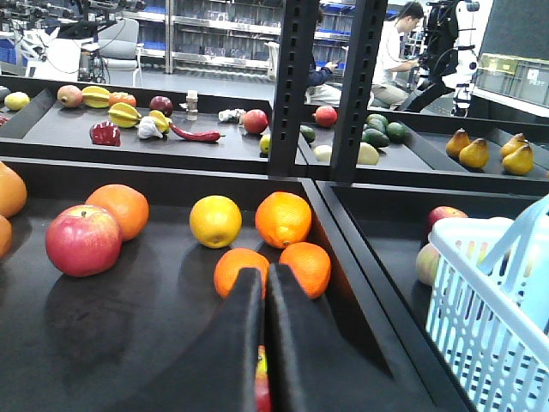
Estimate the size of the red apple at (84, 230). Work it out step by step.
True size ≈ 9.7 cm
Edge pixels: (84, 204), (84, 275)
Size in the image = 275 - 204 = 71 px
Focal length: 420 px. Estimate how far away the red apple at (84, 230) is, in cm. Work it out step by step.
Distance = focal length × true size / size in the image = 420 × 9.7 / 71 = 57.4 cm
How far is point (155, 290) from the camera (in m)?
0.572
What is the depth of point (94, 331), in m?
0.488
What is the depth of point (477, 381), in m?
0.421
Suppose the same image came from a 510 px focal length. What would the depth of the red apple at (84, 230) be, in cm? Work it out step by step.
Distance = focal length × true size / size in the image = 510 × 9.7 / 71 = 69.7 cm
